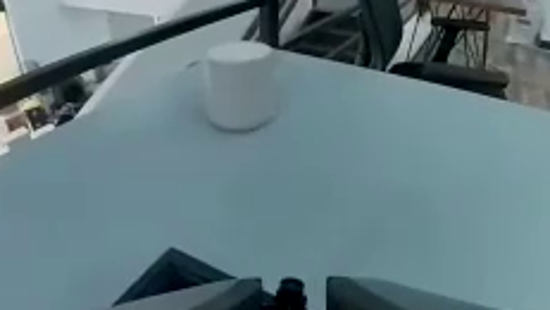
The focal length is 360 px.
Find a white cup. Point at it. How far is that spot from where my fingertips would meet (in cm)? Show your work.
Where the fingertips would meet: at (320, 269), depth ≈ 11.0 cm
White cup: at (241, 67), depth ≈ 41.7 cm
Forward = object depth - fingertip depth = 41.7 - 11.0 = 30.7 cm
Right of the fingertips ≈ -7.1 cm
Down from the fingertips ≈ -9.6 cm
Total distance = √(forward² + right² + down²) = √(30.7² + (-7.1)² + (-9.6)²) = 32.9 cm
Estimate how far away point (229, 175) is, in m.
0.377
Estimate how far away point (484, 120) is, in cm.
48.6
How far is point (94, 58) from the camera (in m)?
0.609
